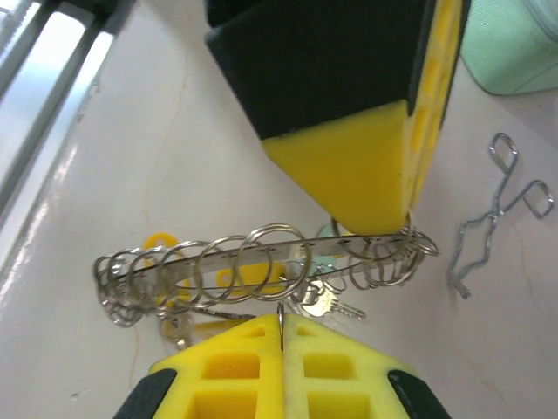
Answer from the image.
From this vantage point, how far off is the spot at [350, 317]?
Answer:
24.9 cm
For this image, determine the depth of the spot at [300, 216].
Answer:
25.8 cm
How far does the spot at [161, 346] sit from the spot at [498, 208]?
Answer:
33.9 cm
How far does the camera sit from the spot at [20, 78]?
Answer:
21.2 cm
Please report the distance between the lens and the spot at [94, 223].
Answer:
20.3 cm
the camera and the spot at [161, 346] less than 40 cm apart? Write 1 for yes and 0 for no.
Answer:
1
